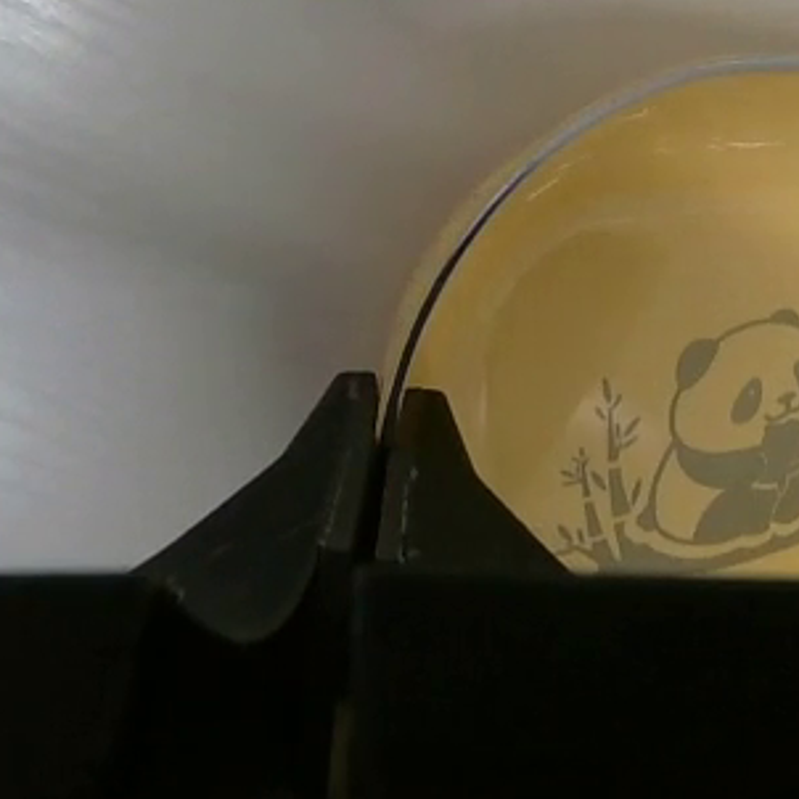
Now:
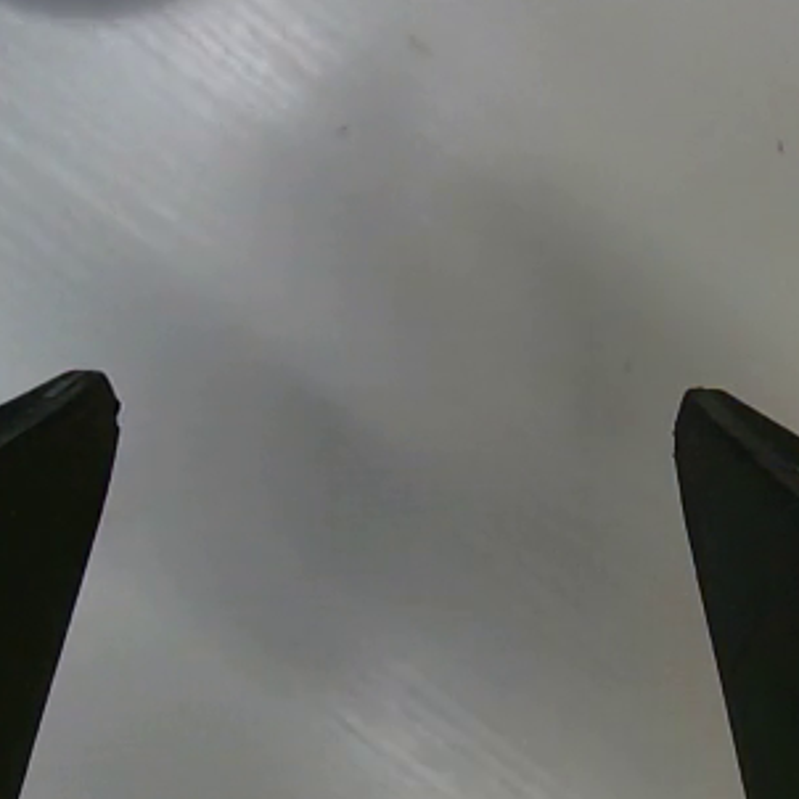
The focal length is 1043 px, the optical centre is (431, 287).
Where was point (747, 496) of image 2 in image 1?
on the gripper
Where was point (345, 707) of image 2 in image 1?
out of view
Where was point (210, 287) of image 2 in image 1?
out of view
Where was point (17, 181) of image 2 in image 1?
out of view
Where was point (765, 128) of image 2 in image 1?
out of view
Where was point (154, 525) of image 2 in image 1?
out of view
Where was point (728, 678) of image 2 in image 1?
on the gripper
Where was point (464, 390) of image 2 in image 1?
out of view
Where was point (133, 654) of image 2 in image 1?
out of view
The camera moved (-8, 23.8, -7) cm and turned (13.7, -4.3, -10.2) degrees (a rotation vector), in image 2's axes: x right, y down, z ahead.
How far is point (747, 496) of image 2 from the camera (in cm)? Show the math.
Match in image 1: it moves with the camera, so can't triangulate
Depth ≈ 11.7 cm
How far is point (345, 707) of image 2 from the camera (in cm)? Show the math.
Match in image 1: out of view, so can't triangulate
Depth ≈ 26.1 cm
